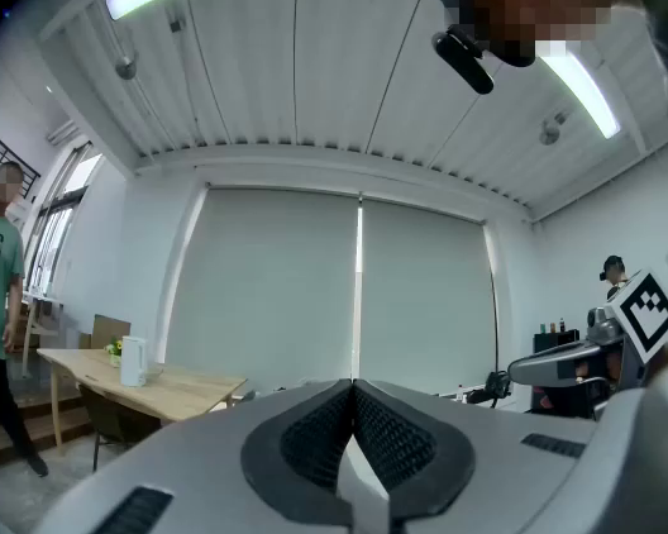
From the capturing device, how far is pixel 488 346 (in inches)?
66.62

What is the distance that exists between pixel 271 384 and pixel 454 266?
2239 mm

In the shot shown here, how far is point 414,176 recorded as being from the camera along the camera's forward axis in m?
1.863

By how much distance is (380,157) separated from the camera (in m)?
1.898

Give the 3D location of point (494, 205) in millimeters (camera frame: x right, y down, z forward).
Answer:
(2001, -831, 1923)

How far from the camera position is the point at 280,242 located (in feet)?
6.062

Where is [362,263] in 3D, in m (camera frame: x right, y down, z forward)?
(0.274, -0.032, 1.828)

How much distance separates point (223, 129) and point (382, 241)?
6.682ft

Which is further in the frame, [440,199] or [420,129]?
[440,199]

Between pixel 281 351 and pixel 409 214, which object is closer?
pixel 281 351

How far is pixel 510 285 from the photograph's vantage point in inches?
65.93

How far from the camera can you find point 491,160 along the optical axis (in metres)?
1.589

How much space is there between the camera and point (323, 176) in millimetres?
1938

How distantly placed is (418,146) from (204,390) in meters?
2.665

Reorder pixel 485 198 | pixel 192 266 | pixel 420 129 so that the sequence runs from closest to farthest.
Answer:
pixel 420 129
pixel 192 266
pixel 485 198

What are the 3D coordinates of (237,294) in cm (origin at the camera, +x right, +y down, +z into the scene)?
(-89.6, 23.9, 166.7)

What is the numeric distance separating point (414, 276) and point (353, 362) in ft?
3.404

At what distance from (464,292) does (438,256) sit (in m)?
0.522

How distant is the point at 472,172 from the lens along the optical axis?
6.021ft

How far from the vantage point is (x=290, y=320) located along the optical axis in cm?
164.1

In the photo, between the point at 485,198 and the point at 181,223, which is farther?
the point at 485,198

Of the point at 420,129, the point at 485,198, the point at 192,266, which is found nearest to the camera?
the point at 420,129

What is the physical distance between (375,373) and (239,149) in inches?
102.75
